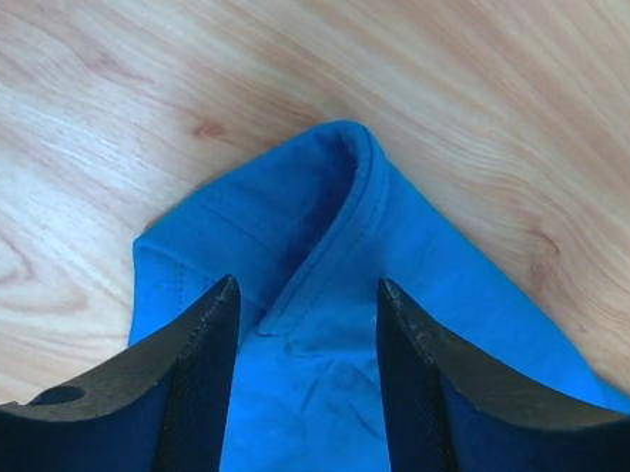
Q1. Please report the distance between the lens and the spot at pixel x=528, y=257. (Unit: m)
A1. about 0.182 m

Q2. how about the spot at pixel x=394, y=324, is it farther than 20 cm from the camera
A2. no

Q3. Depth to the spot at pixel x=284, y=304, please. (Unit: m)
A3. about 0.151 m

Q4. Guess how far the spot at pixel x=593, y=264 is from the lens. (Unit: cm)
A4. about 18.6 cm

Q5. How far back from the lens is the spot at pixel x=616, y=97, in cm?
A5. about 16.8 cm

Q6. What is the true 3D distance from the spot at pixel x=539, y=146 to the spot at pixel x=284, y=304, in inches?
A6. about 3.6 in

